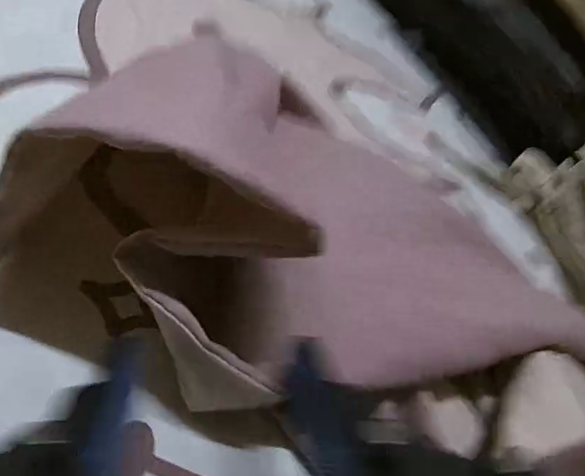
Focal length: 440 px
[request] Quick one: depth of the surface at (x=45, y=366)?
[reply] 12.2 cm.
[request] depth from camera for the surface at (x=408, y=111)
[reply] 40.3 cm.
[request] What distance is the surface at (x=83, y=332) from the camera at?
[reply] 13.7 cm.
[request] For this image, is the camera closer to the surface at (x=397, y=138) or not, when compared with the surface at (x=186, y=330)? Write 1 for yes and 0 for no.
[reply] 0
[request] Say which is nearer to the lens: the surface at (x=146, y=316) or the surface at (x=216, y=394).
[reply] The surface at (x=216, y=394).
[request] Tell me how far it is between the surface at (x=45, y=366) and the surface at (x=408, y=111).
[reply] 37.8 cm.
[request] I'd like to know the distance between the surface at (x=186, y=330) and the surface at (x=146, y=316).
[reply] 4.0 cm.
